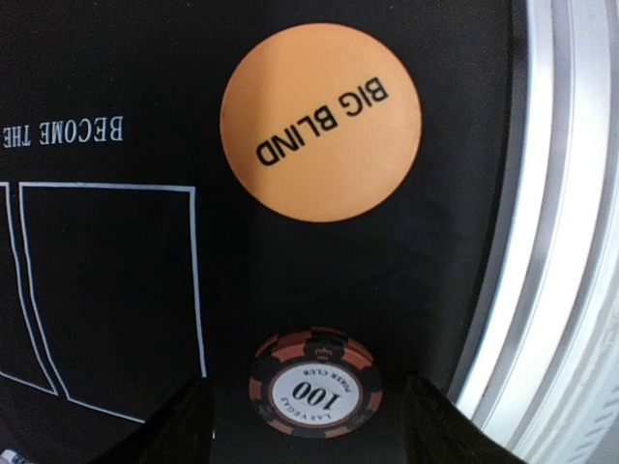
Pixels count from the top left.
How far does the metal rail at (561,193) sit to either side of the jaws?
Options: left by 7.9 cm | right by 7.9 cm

right by 7.9 cm

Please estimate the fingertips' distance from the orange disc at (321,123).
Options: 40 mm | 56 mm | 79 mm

79 mm

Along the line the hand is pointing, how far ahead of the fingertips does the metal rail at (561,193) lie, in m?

0.016 m

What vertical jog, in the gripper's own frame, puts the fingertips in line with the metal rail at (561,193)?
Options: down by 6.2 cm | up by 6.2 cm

up by 6.2 cm

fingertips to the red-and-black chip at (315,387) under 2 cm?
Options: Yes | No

Yes

